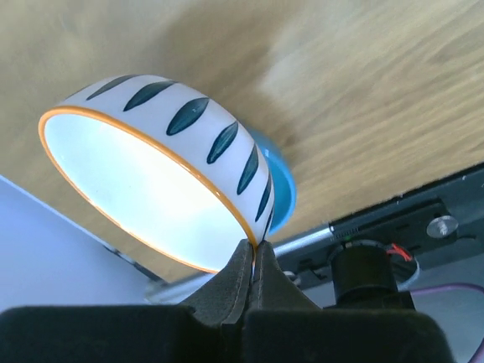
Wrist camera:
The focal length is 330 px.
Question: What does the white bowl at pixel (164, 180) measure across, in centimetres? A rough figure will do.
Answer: Maybe 9 cm.

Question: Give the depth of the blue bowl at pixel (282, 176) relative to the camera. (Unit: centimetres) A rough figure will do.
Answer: It's 25 cm away.

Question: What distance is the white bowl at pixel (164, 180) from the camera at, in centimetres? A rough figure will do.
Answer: 19 cm.

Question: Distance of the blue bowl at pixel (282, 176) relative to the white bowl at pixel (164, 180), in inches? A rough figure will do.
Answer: 4 in

